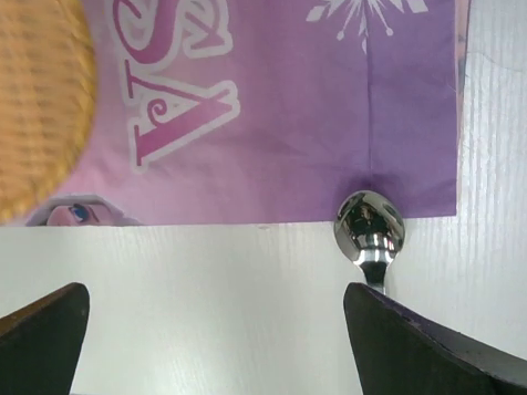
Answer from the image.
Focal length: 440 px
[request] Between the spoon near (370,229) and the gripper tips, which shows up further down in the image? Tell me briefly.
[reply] The gripper tips are further down in the image.
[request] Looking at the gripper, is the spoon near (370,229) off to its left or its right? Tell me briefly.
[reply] Right, that's it.
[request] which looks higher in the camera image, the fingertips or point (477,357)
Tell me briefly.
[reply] The fingertips are higher in the camera image.
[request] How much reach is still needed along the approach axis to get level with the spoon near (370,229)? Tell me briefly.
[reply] Around 88 millimeters forward.
